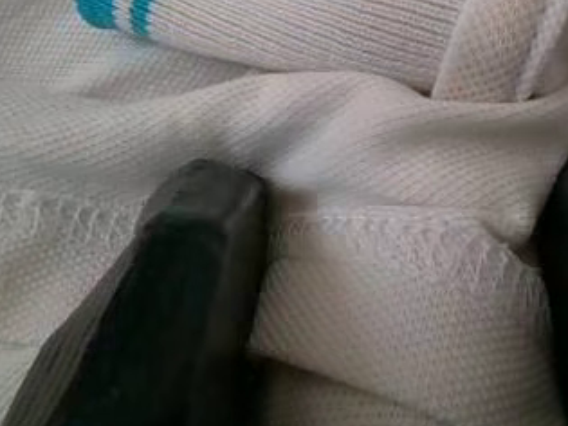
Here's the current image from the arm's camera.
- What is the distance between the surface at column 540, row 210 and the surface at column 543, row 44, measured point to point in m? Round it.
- 0.02 m
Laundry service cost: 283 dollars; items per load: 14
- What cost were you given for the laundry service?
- 283 dollars
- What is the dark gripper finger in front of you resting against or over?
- The white fabric
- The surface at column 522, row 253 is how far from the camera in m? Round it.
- 0.08 m
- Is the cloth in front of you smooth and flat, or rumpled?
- Rumpled, with folds
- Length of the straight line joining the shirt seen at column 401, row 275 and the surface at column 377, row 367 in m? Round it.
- 0.01 m
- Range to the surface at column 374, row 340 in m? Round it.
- 0.08 m
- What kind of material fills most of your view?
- White textured fabric
